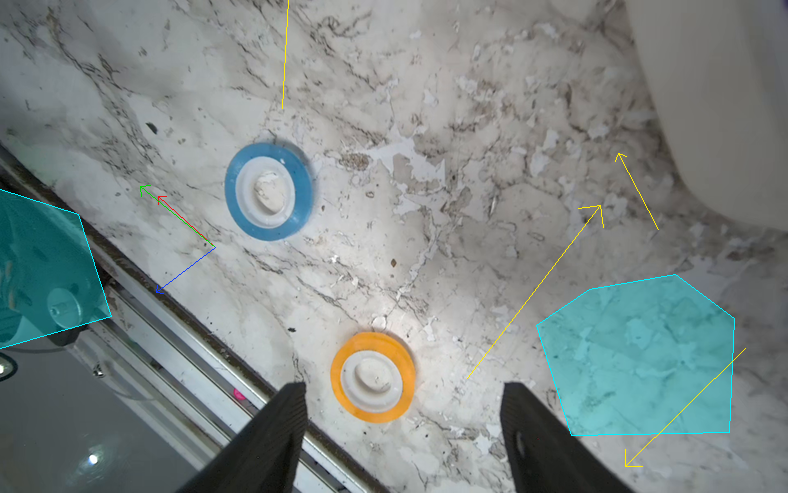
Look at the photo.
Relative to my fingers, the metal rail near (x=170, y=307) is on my left.
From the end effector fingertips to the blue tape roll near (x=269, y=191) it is 13.7 cm.
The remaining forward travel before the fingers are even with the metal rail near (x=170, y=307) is 9.6 cm.
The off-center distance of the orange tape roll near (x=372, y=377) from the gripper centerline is 1.6 cm to the left.
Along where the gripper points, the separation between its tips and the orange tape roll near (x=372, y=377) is 6.2 cm.
